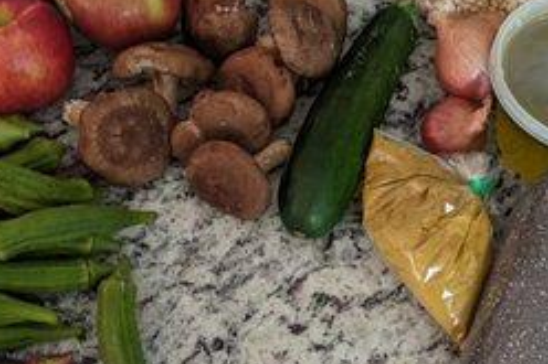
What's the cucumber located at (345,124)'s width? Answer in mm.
The real width of the cucumber located at (345,124) is roughly 42 millimeters.
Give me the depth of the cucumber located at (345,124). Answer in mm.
The picture puts the cucumber located at (345,124) at a depth of 949 millimeters.
